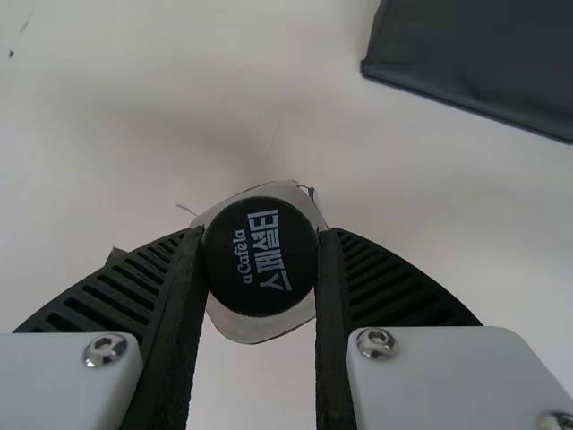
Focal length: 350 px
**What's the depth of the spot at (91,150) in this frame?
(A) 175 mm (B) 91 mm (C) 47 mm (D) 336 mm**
D

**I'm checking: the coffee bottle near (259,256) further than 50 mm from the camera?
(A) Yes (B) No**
A

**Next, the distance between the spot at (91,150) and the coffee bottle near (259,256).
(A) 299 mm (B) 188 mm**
A

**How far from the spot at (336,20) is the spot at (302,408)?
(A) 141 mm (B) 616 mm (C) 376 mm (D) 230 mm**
C

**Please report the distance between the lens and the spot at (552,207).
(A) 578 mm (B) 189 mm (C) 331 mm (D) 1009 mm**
C

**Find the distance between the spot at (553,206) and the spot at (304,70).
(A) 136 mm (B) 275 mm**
B

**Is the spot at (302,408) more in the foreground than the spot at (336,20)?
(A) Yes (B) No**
A

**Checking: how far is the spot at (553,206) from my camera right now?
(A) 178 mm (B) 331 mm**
B

